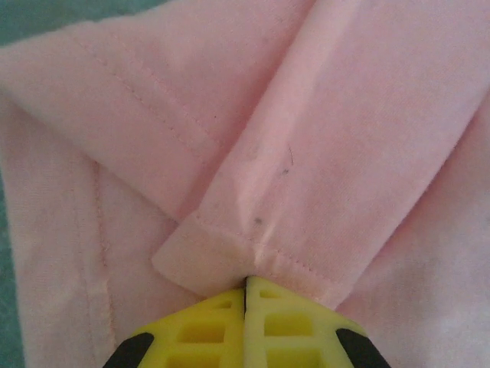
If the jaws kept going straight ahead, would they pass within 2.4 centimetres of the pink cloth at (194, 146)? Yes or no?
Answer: No.
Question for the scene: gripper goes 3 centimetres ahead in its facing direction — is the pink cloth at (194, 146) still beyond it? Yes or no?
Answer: No.
